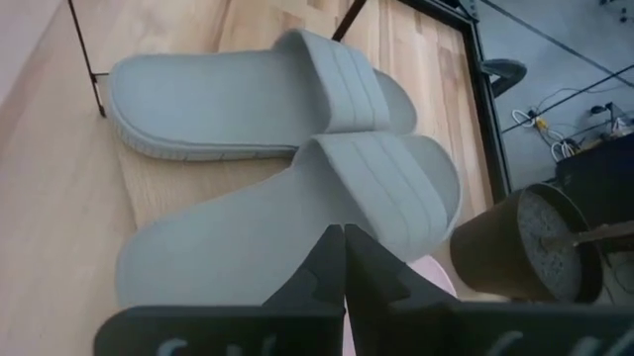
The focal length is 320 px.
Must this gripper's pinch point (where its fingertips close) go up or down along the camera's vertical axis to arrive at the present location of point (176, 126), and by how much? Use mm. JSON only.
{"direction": "up", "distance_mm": 54}

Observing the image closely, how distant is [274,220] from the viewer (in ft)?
0.698

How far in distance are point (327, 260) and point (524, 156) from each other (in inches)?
97.44

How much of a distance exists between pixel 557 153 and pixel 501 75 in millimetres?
2279

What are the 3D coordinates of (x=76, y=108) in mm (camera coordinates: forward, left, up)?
(259, 194, 58)

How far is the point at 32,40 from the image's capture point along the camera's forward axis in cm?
26.4

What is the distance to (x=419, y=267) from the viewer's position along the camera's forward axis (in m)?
0.247

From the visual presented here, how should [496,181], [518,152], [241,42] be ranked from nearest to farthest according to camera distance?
[241,42] < [496,181] < [518,152]

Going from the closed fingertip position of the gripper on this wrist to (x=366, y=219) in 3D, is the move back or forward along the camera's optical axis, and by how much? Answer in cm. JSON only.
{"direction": "forward", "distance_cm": 7.4}

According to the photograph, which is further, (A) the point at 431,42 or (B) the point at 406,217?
(A) the point at 431,42

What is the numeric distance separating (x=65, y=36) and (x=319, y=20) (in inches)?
10.98

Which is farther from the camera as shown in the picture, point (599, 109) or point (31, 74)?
point (599, 109)

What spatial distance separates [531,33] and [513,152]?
1673 mm

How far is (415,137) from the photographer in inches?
10.93

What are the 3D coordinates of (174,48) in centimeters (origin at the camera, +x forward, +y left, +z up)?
(31.6, 13.8, 13.0)

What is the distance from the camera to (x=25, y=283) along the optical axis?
209 millimetres

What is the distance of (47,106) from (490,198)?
0.495 meters

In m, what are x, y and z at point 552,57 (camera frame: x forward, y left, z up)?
(2.947, -2.214, 1.134)

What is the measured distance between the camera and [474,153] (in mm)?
456

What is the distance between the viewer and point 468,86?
0.514 m

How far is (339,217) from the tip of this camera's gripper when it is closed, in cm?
10.0

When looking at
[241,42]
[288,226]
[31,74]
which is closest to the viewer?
[288,226]

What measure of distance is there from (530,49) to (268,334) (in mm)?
3601

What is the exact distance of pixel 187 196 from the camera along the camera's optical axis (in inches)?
8.60

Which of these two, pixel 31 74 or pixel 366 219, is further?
pixel 31 74

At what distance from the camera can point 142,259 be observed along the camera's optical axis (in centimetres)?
17.4

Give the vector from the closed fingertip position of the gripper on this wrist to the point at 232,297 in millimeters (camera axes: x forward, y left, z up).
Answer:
(70, 56, -47)
